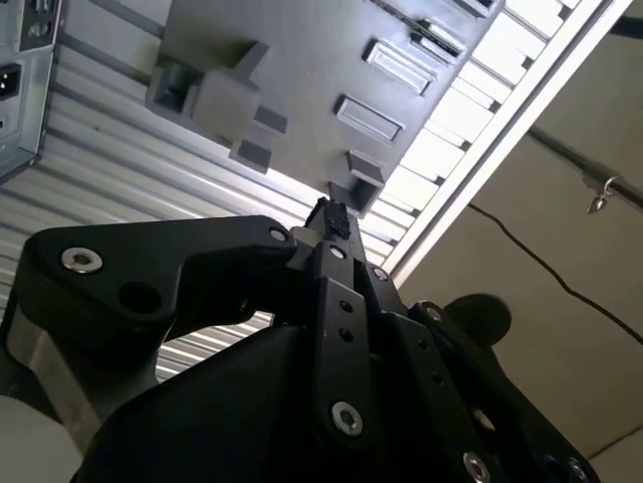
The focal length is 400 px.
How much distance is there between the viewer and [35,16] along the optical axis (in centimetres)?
26.0

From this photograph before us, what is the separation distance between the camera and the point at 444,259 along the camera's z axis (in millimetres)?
1405

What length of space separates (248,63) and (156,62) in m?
0.12

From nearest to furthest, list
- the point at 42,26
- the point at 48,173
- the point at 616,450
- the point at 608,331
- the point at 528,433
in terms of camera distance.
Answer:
the point at 528,433, the point at 42,26, the point at 48,173, the point at 608,331, the point at 616,450

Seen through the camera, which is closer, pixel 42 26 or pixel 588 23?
pixel 42 26

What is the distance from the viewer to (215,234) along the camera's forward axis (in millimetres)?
95

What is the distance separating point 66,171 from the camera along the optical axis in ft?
1.18

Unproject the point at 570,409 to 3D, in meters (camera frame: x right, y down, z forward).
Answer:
(1.271, 0.855, 2.001)

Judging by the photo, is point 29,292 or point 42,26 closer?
point 29,292

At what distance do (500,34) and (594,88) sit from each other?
103.6 centimetres

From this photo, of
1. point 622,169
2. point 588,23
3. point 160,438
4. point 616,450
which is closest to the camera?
point 160,438

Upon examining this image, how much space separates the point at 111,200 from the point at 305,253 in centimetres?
32.6

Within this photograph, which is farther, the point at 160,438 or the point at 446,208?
the point at 446,208

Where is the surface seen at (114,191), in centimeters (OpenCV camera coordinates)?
(-19.4, -4.6, 37.2)

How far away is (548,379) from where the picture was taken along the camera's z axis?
1.86 metres

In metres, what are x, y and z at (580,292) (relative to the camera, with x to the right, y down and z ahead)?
(1.024, 0.203, 1.552)

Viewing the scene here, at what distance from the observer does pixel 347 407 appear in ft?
0.21

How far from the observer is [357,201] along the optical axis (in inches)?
14.01

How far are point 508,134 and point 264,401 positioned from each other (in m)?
0.36

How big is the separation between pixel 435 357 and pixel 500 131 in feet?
1.07

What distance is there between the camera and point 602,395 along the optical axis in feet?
6.41

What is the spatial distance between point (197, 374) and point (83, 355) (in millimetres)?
20

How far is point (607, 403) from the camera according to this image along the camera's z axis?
199.0 cm
